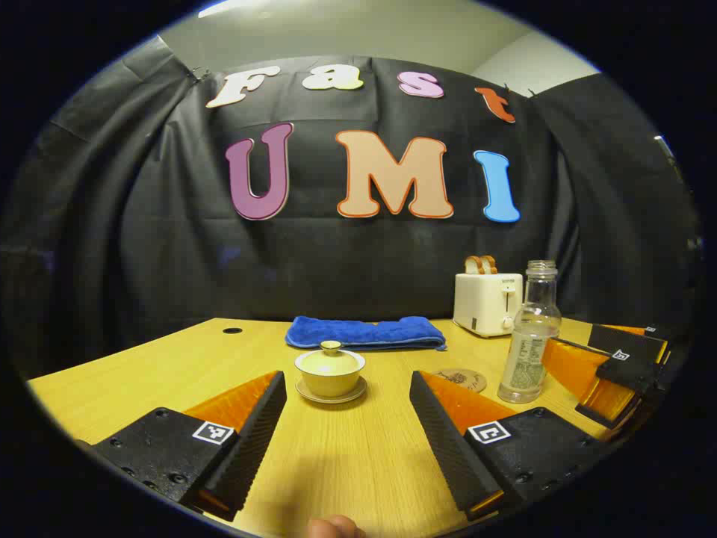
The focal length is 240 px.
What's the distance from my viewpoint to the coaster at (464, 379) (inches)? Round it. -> The coaster at (464, 379) sits about 11 inches away.
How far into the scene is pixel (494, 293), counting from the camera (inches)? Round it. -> About 18 inches.
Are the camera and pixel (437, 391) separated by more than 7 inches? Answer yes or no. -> no
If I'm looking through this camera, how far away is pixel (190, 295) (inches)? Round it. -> About 24 inches.
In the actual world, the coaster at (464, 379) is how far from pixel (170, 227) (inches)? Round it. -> They're about 34 inches apart.
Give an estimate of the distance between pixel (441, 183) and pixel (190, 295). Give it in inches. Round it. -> About 34 inches, straight-line.
